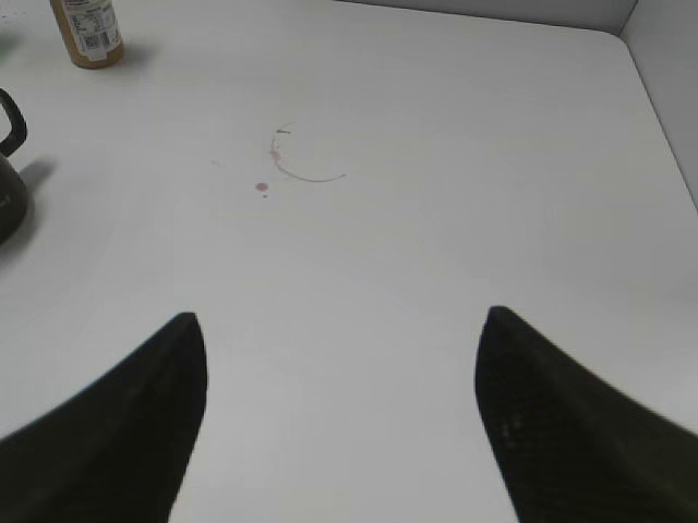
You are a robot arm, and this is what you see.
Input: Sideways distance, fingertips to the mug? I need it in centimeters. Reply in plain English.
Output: It comes to 23 cm left.
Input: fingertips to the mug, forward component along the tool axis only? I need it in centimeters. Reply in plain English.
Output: 27 cm from the fingertips.
